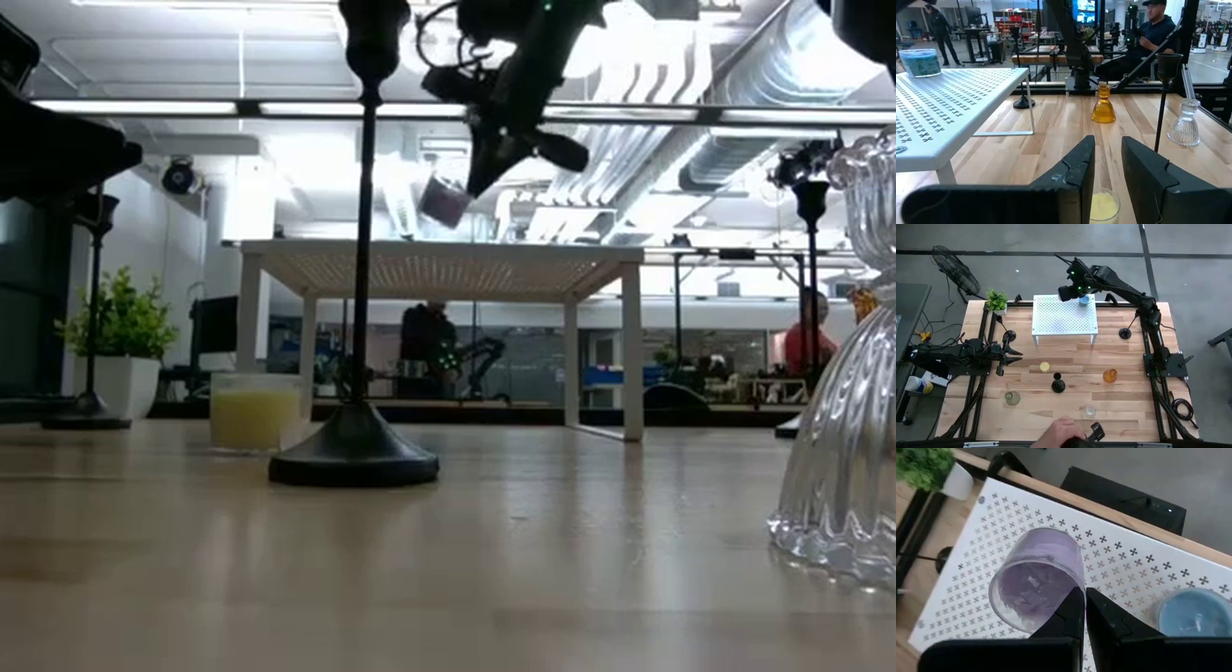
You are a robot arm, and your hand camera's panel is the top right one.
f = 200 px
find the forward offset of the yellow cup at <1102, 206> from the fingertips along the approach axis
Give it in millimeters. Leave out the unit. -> 94
